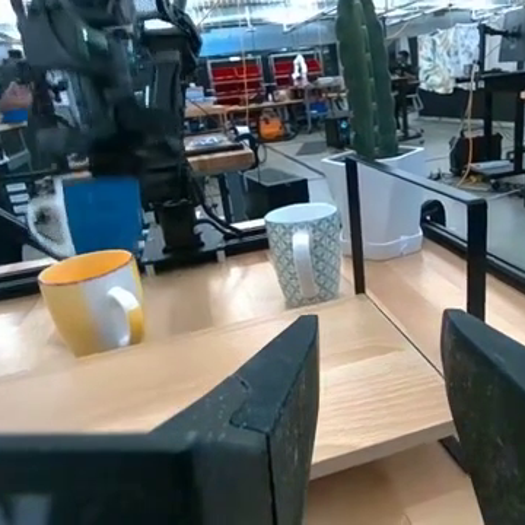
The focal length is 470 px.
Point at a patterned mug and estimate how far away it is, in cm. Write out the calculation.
Position in the image: (304, 225)
Edges: (273, 260), (340, 247)
Size in the image = sqrt((340 - 273)**2 + (260 - 247)**2) = 68 px
True size ~ 8.1 cm
Depth = focal length * true size / size in the image = 470 * 8.1 / 68 = 56.0 cm
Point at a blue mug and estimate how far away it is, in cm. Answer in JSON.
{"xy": [86, 216], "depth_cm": 56.1}
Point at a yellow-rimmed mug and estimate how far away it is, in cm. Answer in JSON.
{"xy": [89, 285], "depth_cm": 43.9}
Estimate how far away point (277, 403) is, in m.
0.066
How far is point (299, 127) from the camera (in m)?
5.192
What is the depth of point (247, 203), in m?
2.393
